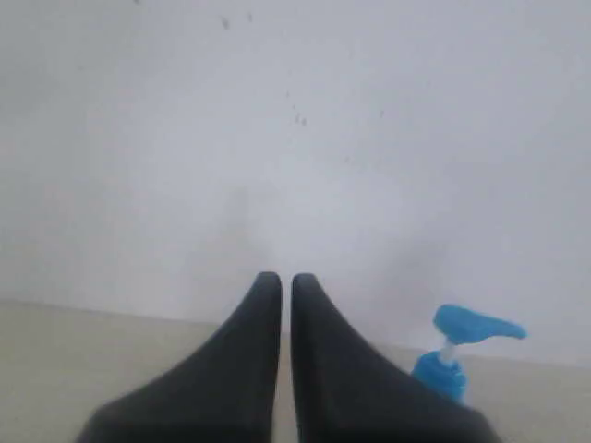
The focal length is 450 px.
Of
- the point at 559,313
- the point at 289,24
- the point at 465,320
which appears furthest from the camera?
the point at 559,313

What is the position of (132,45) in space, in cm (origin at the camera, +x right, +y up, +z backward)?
(-18.5, 17.9, -52.7)

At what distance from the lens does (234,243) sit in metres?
0.61

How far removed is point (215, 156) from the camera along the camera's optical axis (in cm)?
57.4

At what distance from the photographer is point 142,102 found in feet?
1.80

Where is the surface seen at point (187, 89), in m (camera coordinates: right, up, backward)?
(-0.127, 0.133, -0.546)

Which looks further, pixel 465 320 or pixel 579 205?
pixel 579 205

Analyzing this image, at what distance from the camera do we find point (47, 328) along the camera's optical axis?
60.0 centimetres

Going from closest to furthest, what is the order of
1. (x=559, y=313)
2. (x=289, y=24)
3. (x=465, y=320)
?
1. (x=465, y=320)
2. (x=289, y=24)
3. (x=559, y=313)

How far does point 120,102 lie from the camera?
1.792ft

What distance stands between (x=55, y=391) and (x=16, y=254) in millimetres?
194

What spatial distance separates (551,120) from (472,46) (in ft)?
0.47

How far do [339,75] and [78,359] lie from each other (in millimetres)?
469

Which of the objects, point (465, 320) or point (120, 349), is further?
point (120, 349)

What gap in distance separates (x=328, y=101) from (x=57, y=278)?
428 millimetres

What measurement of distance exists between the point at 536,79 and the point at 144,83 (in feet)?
1.55

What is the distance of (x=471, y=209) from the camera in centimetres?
61.5

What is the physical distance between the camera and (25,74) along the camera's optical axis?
53.1cm

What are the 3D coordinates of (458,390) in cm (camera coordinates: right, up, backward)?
(11.6, -13.4, -32.3)

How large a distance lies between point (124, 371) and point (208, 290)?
14.1cm

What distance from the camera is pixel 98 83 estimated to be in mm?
539

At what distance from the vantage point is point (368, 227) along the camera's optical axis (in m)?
0.61
